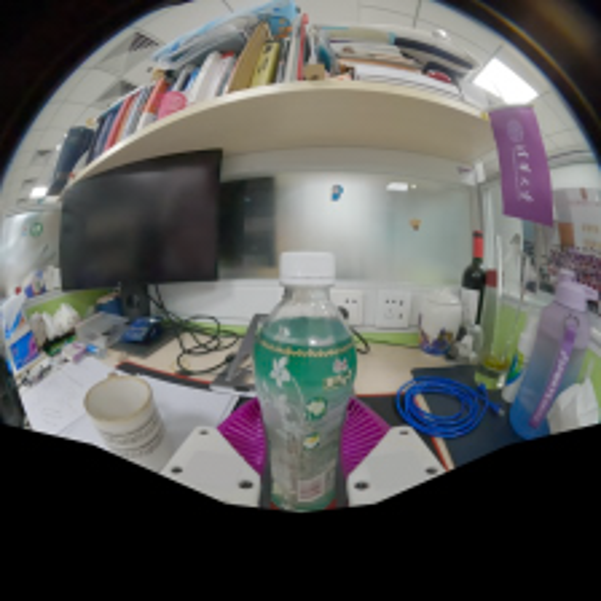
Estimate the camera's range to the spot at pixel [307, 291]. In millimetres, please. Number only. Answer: 111
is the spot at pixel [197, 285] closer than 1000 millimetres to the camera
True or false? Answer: True
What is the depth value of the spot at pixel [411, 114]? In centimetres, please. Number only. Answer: 26.4
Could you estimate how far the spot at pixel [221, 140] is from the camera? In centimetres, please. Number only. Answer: 40.2
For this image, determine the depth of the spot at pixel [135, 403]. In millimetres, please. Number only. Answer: 202
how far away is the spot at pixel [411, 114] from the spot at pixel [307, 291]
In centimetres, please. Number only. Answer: 39.3
